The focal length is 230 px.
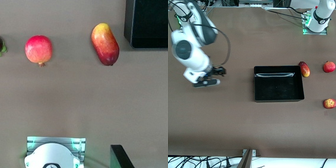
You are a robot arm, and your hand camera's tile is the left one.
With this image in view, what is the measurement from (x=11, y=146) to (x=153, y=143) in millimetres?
483

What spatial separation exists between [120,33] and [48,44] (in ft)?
0.701

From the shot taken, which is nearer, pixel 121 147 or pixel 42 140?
pixel 121 147

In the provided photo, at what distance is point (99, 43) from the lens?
0.632 m

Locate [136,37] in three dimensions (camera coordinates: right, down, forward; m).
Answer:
(0.151, -0.136, 0.682)

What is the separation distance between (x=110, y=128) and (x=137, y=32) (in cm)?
32.5

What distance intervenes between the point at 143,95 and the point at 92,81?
172 mm

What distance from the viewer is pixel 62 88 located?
2.356 feet

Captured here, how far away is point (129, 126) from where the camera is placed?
2.603 ft

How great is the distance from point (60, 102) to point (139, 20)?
1.122ft

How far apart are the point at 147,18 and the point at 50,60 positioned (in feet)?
0.997

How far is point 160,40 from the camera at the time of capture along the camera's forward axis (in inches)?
26.65

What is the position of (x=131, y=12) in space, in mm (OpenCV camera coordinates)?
(120, -182, 588)

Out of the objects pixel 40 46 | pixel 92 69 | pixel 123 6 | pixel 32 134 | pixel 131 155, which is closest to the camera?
pixel 40 46

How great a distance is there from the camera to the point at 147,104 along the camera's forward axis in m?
0.770

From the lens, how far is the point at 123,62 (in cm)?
70.7

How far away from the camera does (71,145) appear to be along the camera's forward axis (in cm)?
80.1

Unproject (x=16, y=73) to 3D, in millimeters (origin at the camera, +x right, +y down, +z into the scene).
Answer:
(-206, -31, 685)

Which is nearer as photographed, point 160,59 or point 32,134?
point 160,59

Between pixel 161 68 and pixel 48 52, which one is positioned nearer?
pixel 48 52

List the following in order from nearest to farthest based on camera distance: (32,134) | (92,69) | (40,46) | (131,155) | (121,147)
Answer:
(121,147)
(40,46)
(92,69)
(32,134)
(131,155)

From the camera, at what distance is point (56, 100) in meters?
0.732

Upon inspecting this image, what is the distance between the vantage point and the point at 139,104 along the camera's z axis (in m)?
0.767
